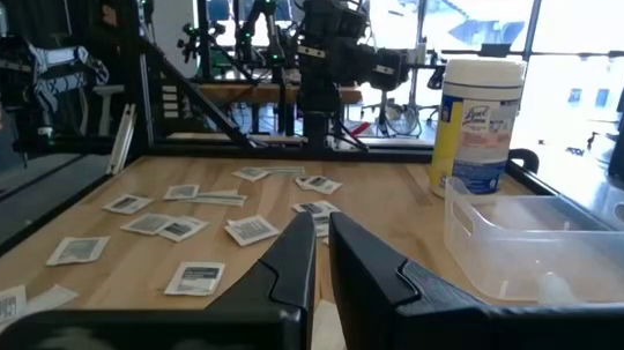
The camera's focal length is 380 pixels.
The depth at the point at (x=420, y=230) is 505 millimeters.
Measured from the camera, the point at (x=341, y=224) is 99 millimeters away.
The segment joining the point at (x=341, y=224) and the point at (x=380, y=57) has a length of 555 millimeters.
The 3D distance between the point at (x=41, y=10) and the point at (x=408, y=1) comes to 3566 millimeters.
